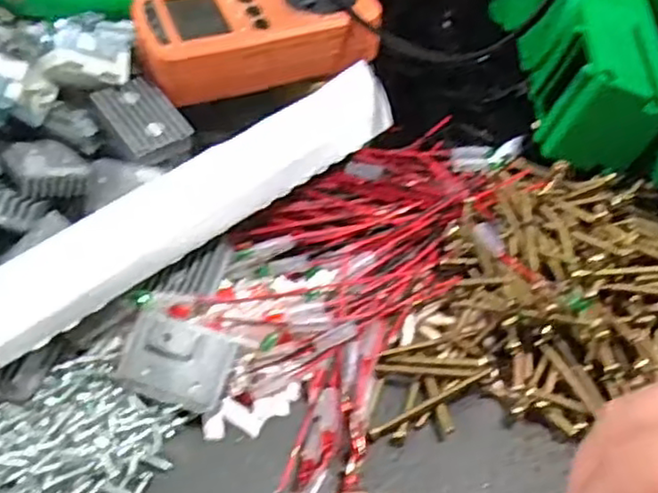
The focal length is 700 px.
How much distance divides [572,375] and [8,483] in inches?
8.94

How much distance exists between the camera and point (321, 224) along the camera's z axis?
0.350 meters

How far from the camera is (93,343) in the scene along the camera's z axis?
12.09 inches

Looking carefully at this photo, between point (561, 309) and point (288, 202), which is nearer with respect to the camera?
point (561, 309)

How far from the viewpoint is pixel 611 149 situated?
1.104 feet

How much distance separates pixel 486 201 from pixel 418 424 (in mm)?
115

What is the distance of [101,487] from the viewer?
0.263 metres

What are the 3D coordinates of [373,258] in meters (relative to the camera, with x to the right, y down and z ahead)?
(0.021, 0.006, 0.327)

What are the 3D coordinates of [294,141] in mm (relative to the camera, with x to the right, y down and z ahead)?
(-17, -52, 352)

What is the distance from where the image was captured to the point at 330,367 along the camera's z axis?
0.301m

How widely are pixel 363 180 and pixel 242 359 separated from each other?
11.7 centimetres

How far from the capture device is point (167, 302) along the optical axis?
29.7 cm

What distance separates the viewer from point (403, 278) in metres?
0.320

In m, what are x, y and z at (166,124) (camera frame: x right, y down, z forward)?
(-0.081, -0.061, 0.352)

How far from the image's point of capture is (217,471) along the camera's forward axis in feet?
0.910

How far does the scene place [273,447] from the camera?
0.286 m

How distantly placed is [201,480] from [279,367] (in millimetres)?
58

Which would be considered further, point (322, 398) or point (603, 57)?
point (603, 57)

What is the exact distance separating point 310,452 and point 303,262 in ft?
0.316

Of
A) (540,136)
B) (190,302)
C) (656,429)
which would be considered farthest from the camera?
(540,136)

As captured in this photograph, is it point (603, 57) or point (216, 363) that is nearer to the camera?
point (216, 363)

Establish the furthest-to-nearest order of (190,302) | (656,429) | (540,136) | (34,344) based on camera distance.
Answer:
1. (540,136)
2. (190,302)
3. (34,344)
4. (656,429)

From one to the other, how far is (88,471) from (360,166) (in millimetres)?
196
